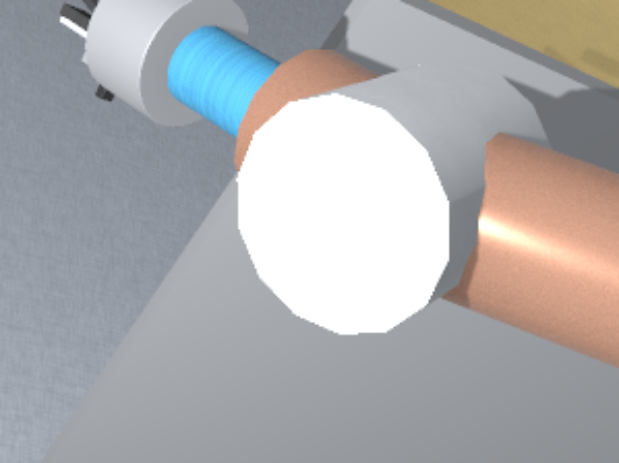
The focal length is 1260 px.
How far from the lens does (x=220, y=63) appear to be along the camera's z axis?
626 millimetres

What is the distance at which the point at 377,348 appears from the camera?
1.014 metres

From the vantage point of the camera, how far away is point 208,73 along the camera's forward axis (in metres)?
0.627

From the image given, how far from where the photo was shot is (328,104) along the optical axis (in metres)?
0.526

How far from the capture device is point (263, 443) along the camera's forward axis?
1.075m

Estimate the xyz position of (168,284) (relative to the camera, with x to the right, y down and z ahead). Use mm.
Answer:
(-106, 39, 947)

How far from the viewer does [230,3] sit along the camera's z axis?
25.89 inches

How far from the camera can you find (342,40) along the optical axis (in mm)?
811

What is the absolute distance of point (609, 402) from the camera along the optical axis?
1102 millimetres

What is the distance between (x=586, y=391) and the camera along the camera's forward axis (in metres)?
1.088
